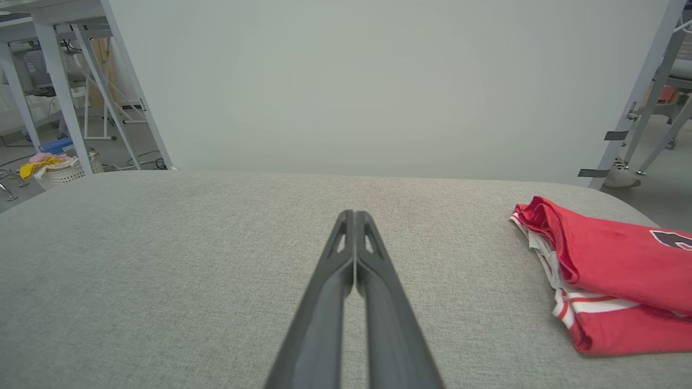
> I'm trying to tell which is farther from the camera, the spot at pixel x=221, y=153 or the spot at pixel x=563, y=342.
the spot at pixel x=221, y=153
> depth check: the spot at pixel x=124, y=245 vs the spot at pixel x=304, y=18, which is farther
the spot at pixel x=304, y=18
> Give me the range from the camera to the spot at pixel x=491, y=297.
about 23.8 cm
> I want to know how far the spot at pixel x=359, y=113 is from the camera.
about 64.3 cm
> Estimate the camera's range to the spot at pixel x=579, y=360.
about 18.9 cm
